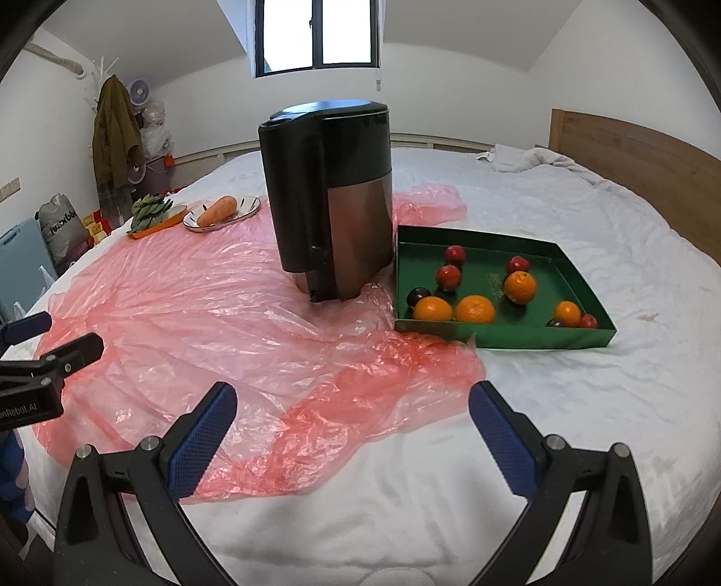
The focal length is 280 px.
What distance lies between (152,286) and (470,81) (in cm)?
216.9

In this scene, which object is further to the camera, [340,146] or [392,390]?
[340,146]

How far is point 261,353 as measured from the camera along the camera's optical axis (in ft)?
0.790

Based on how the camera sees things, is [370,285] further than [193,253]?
No

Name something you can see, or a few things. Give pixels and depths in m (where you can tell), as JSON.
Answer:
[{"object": "wooden headboard", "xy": [640, 162]}, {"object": "green tray", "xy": [541, 336], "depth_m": 0.251}]

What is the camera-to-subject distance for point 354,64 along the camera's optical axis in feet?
4.765

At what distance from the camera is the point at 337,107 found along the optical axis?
22.0 centimetres

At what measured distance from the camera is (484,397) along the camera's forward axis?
0.091 meters

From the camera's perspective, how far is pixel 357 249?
311 mm

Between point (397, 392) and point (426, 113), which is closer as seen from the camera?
point (397, 392)

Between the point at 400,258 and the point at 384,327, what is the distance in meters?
0.160

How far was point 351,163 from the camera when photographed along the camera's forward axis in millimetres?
243

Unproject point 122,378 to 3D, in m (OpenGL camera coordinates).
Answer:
(-0.224, -0.074, -0.193)

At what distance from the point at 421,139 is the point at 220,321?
197.8 centimetres

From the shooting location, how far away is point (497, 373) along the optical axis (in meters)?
0.231

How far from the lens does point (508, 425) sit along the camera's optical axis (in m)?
0.071

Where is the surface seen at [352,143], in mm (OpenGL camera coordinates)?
(0, 149, -229)

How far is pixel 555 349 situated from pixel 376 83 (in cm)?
199.6
